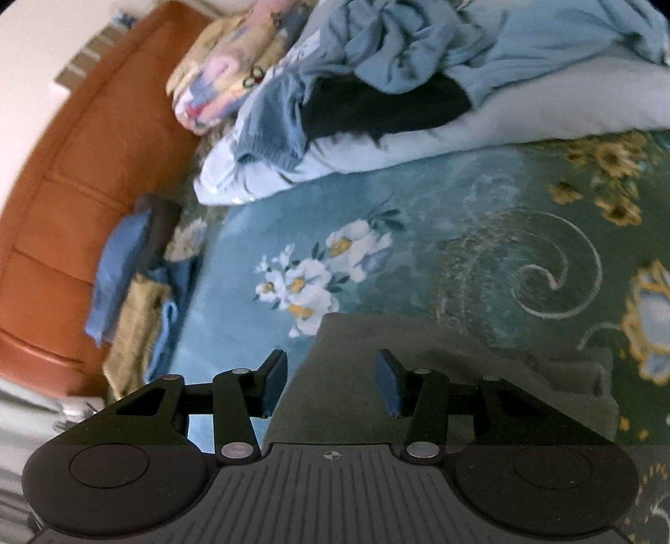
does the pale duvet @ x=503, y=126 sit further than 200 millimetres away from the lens yes
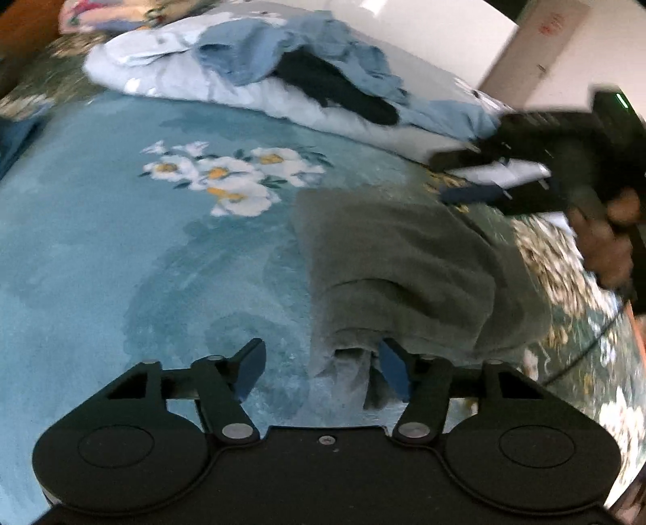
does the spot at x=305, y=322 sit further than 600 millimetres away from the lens no
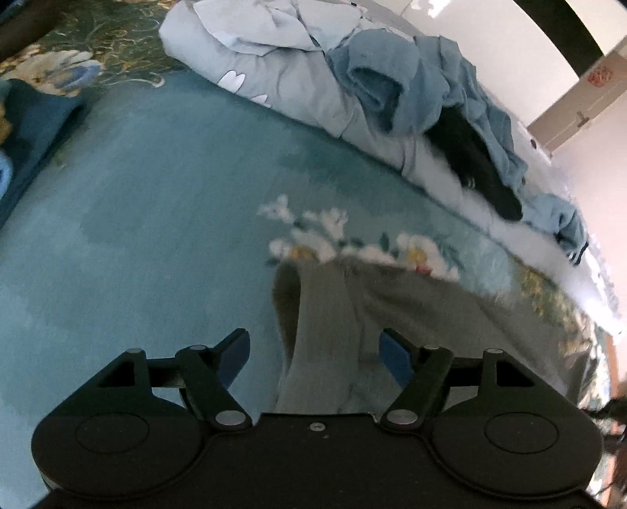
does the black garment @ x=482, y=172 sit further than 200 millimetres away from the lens yes
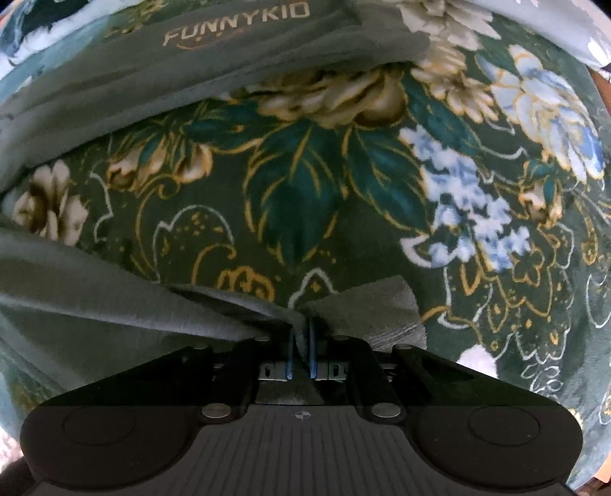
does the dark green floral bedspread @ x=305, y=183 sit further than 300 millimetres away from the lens no
